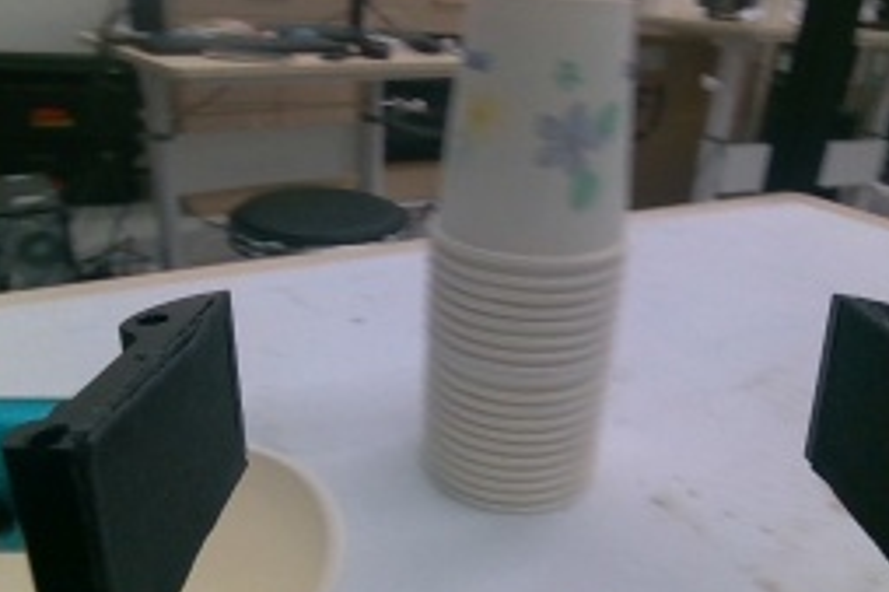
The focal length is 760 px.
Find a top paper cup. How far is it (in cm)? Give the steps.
Location: (537, 169)
Opposite edges: (449, 119), (631, 128)
Span in pixels = √((631 - 449)² + (128 - 119)²) = 182 px
Physical span ≈ 5.9 cm
Distance from the camera = focal length × physical span / span in pixels = 760 × 5.9 / 182 = 24.6 cm
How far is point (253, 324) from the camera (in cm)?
42.4
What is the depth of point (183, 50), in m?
1.50
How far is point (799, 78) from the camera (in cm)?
142.0
